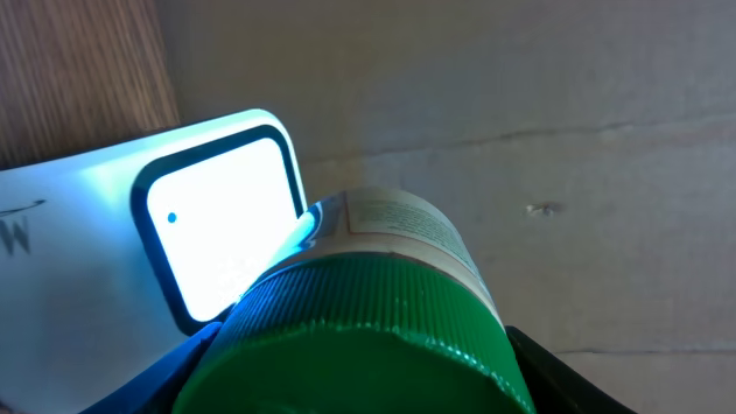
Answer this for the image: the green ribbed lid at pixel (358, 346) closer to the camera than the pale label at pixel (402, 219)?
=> yes
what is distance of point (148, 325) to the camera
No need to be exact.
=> Point (148, 325) sits about 12 cm away.
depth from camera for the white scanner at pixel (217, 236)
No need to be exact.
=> I'd say 15 cm.
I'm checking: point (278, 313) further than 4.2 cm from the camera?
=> yes
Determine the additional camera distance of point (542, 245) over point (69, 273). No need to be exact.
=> by 12 cm
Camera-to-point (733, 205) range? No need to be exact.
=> Somewhere near 21 cm.
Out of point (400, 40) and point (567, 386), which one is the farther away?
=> It would be point (400, 40).
